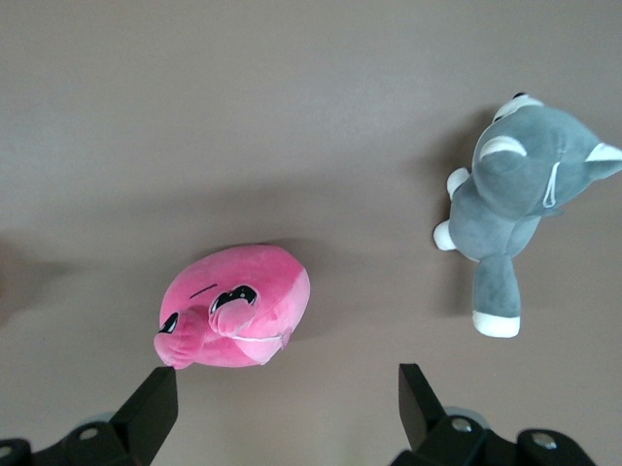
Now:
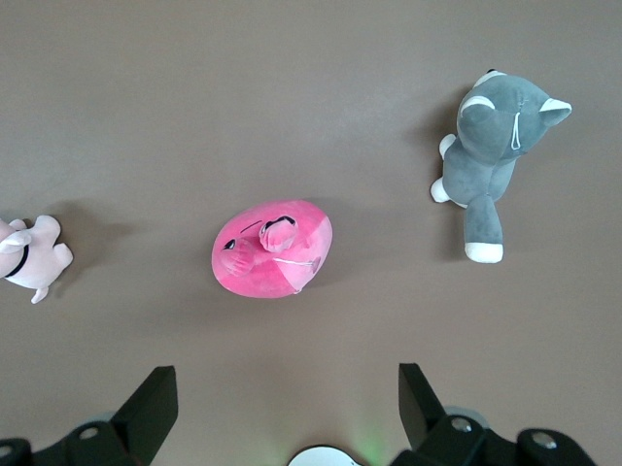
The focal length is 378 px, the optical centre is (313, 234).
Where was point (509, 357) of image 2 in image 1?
[515, 424]
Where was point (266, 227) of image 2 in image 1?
[217, 305]
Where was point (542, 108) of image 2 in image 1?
[590, 157]
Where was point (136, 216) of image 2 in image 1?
[75, 253]
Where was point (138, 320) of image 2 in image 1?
[82, 372]
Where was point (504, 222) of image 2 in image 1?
[520, 274]
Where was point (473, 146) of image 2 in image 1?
[493, 197]
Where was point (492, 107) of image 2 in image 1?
[523, 153]
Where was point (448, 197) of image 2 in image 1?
[455, 246]
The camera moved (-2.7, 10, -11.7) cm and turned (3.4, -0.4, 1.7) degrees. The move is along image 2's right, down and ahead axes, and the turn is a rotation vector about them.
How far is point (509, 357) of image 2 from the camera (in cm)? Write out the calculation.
Match in image 1: (515, 424)
Lens distortion: small
Without the rotation = (515, 424) rotated by (-3.4, 0.4, -1.7) degrees = (531, 447)
Disparity in y = 447 - 357 = 90 px
Pixels from centre = 447 - 234 = 213 px
Depth = (focal length · move down - pixels from centre · move ahead) / disparity = (378 · 10 - 213 · (-11.7)) / 90 = (3780 - (-2492.1)) / 90 = 6272.1 / 90 = 69.7 cm
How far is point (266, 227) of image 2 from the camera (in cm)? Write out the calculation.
Match in image 1: (217, 305)
Lens distortion: small
Without the rotation = (217, 305) rotated by (-3.4, 0.4, -1.7) degrees = (221, 331)
Disparity in y = 331 - 227 = 104 px
Pixels from centre = 331 - 234 = 97 px
Depth = (focal length · move down - pixels from centre · move ahead) / disparity = (378 · 10 - 97 · (-11.7)) / 104 = (3780 - (-1134.9)) / 104 = 4914.9 / 104 = 47.3 cm
